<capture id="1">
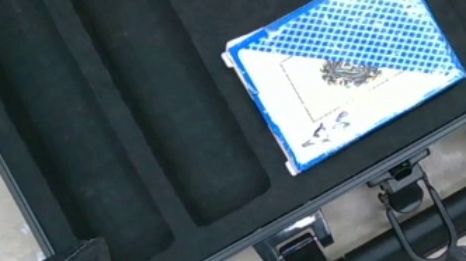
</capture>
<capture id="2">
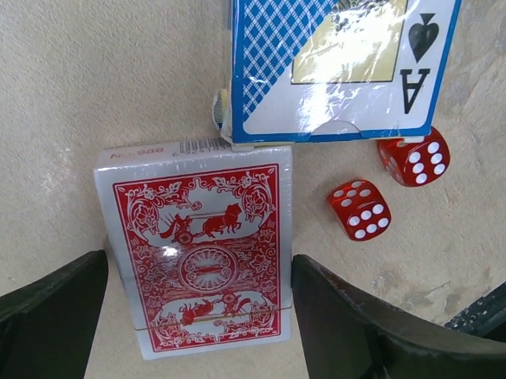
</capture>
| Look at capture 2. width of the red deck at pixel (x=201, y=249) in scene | 64 mm |
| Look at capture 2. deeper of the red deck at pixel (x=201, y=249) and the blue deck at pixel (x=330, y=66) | The red deck |
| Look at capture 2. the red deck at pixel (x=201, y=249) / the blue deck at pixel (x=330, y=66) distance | 74 mm |
